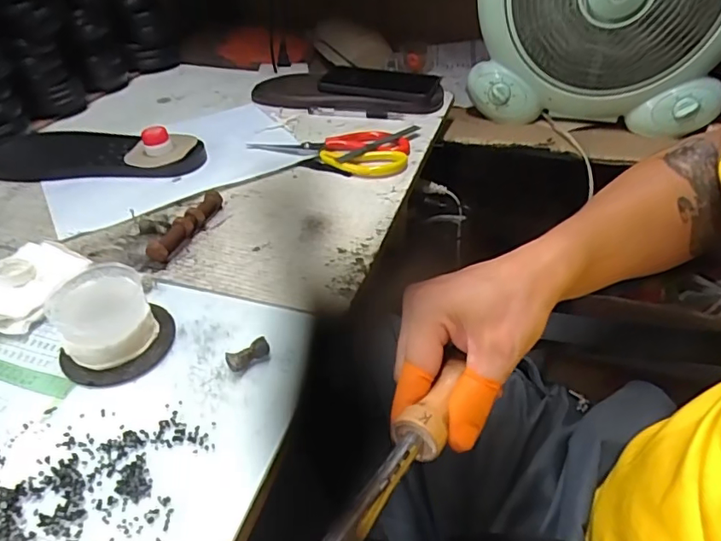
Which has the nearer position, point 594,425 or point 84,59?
point 594,425

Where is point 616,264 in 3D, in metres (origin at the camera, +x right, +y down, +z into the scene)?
(0.187, -0.005, 0.384)

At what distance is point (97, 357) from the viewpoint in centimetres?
36.6

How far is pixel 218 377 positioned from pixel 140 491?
8.9 cm

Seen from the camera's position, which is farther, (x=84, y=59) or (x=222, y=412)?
(x=84, y=59)

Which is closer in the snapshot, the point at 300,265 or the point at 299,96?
the point at 300,265

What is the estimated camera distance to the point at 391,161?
60.8 cm

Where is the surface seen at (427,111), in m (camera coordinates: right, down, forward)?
(0.093, -0.221, 0.726)

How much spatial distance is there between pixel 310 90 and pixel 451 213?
27.3 cm

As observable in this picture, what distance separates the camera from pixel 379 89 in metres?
0.722

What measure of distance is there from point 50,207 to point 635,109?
781mm

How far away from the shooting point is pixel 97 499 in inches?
11.94

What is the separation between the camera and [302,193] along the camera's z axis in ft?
1.877

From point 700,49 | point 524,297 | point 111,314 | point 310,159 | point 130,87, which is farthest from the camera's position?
point 130,87

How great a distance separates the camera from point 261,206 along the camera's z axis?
55.6 cm

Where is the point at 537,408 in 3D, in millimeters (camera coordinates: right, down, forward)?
(169, 132, 499)

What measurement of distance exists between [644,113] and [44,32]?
0.822 metres

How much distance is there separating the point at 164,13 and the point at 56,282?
24.07 inches

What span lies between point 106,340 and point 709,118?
813 mm

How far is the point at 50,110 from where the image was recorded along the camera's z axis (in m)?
0.724

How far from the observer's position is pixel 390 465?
27.3 cm

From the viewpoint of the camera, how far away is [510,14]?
0.734 meters

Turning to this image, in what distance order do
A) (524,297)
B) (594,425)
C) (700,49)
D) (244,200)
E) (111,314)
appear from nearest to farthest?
1. (524,297)
2. (111,314)
3. (594,425)
4. (244,200)
5. (700,49)
